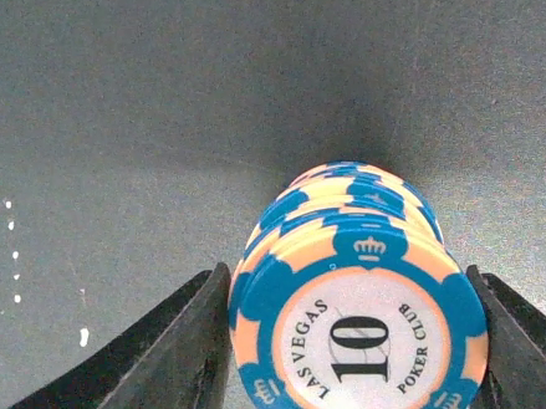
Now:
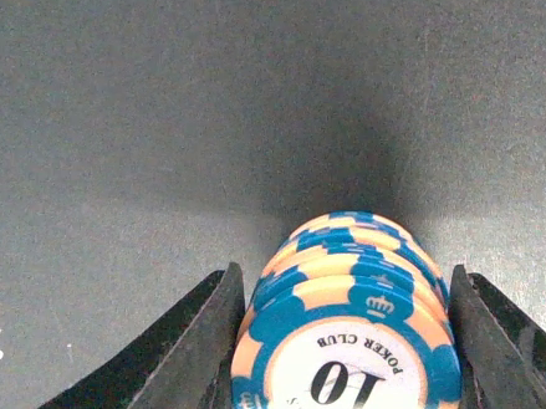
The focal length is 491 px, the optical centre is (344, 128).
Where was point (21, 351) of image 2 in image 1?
[38, 295]
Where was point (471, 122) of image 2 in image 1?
[458, 78]
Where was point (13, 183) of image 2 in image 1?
[34, 134]
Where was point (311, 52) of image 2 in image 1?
[311, 12]
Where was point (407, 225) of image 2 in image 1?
[399, 174]
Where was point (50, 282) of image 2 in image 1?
[66, 229]
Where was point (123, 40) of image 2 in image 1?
[139, 0]
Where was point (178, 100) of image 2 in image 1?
[188, 55]
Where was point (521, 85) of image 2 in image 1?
[504, 43]
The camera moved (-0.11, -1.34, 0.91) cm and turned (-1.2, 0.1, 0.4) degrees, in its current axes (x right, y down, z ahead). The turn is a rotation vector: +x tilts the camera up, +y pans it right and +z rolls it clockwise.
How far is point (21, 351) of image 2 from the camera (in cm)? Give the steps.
Match in image 1: (38, 295)
Lens distortion: small
Corrected for the turn = (38, 295) rotated by (1.2, -0.1, -0.4) degrees = (40, 286)
Parallax in y = 286 − 351 = -65 px
Pixels from centre = 286 − 128 = 158 px
Depth = (focal length × move down − pixels from centre × move ahead) ÷ parallax = (491 × (-1.34) − 158 × 0.91) ÷ (-65) = (-657.94 − 143.78) ÷ (-65) = -801.72 ÷ (-65) = 12.3 cm
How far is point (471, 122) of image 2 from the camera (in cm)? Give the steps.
Match in image 1: (458, 78)
Lens distortion: small
Corrected for the turn = (458, 78) rotated by (1.2, -0.1, -0.4) degrees = (457, 67)
Parallax in y = 67 − 122 = -55 px
Pixels from centre = 67 − 128 = -61 px
Depth = (focal length × move down − pixels from centre × move ahead) ÷ parallax = (491 × (-1.34) − (-61) × 0.91) ÷ (-55) = (-657.94 − (-55.51)) ÷ (-55) = -602.43 ÷ (-55) = 11.0 cm
